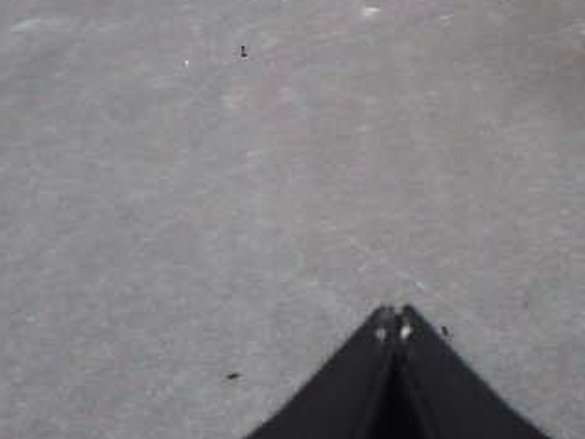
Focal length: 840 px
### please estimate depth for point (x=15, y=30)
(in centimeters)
It's about 59.0 cm away.

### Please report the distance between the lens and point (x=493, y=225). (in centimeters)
30.7 cm, roughly.

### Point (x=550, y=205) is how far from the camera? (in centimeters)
It's roughly 30.7 cm from the lens.

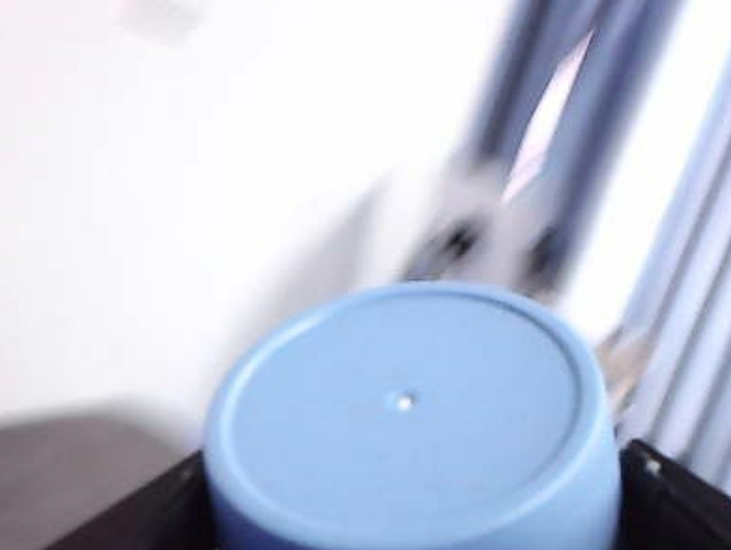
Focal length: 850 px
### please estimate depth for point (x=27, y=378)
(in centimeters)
It's about 93.4 cm away.

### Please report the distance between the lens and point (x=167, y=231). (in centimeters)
99.4 cm, roughly.

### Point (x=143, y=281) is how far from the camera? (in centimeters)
It's roughly 100.2 cm from the lens.

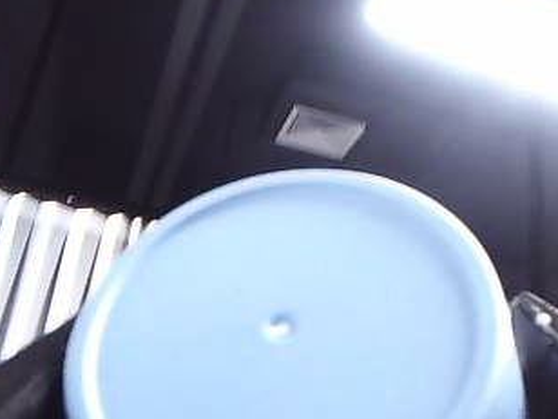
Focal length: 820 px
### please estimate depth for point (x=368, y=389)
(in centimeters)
It's about 9.5 cm away.

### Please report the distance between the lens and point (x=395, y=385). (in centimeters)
9.4 cm, roughly.

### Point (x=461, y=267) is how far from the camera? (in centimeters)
It's roughly 10.4 cm from the lens.

